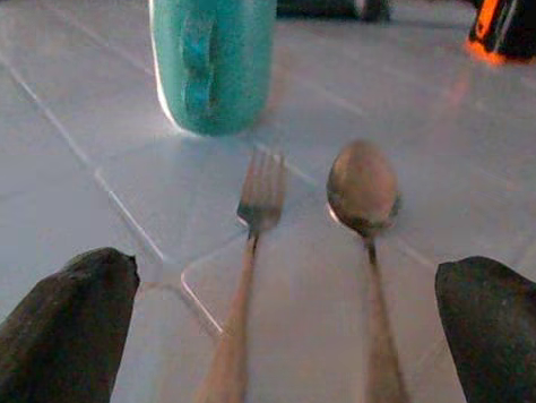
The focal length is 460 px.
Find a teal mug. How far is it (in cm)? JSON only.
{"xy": [210, 48], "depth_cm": 26.1}
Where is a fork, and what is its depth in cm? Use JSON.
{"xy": [240, 302], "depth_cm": 19.1}
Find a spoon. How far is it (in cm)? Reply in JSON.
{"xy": [378, 302], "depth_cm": 19.4}
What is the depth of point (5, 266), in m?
0.202
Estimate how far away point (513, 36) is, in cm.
47.8
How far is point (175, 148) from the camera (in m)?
0.298
